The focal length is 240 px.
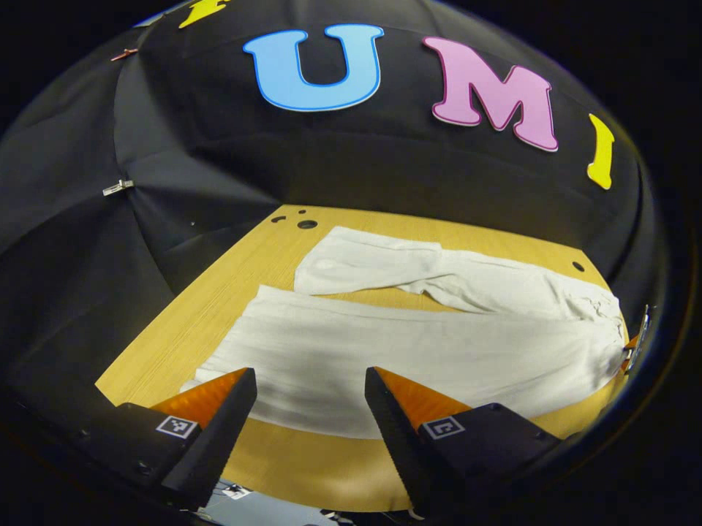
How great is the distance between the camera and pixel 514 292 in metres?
0.393

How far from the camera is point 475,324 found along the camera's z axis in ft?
1.097

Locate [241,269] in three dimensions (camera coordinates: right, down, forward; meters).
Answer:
(-0.226, 0.016, 0.448)

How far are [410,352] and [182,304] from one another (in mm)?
401

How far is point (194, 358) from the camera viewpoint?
0.834ft

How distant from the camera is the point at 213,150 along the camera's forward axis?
55.1 centimetres

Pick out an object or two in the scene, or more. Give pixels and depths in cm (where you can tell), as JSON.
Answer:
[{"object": "trousers", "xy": [401, 351], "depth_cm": 29.6}, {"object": "wooden table", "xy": [283, 467]}]

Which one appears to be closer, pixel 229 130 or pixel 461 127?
pixel 461 127

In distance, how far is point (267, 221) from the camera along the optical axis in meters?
0.657

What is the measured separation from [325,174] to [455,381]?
0.611 m

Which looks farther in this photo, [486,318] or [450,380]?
[486,318]

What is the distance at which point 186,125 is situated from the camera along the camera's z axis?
465mm

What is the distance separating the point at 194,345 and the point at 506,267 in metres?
0.639

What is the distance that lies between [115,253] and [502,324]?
40.29 inches

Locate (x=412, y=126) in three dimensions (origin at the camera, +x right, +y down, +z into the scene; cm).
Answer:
(15.5, -34.8, 43.7)

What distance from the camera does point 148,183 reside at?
48.5cm

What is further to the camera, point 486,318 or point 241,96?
point 241,96

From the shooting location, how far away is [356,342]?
30.8 centimetres
